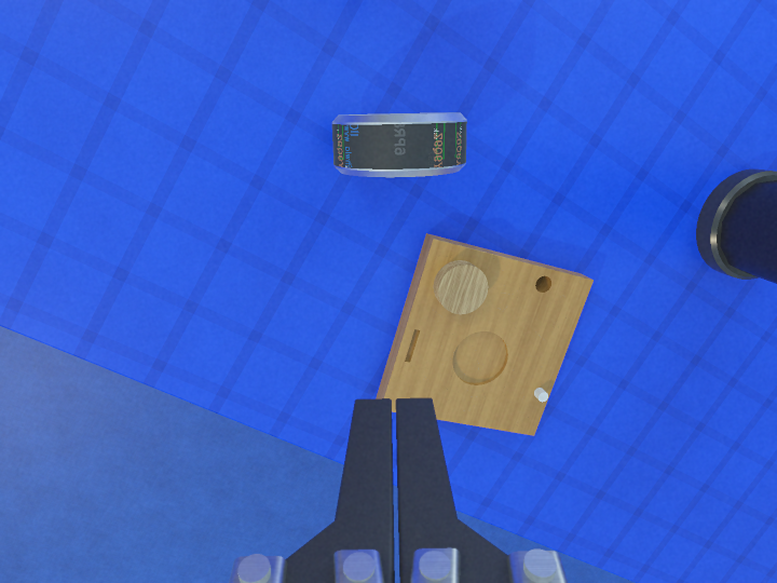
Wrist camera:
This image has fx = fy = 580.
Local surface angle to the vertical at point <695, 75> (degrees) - 90 degrees
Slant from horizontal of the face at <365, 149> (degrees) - 40 degrees
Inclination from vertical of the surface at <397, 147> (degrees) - 75 degrees
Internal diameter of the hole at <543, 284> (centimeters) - 1.3 centimetres
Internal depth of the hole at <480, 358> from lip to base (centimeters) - 0.4 centimetres
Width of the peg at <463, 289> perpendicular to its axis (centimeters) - 3.8 centimetres
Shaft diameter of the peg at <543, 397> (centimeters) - 0.9 centimetres
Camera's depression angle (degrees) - 69 degrees
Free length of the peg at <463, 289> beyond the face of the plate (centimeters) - 1.3 centimetres
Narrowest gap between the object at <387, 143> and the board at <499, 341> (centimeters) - 5.2 centimetres
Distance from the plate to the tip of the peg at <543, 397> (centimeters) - 0.8 centimetres
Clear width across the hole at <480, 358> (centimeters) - 4.6 centimetres
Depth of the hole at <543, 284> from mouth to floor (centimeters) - 1.5 centimetres
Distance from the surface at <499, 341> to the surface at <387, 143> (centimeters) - 19.9 centimetres
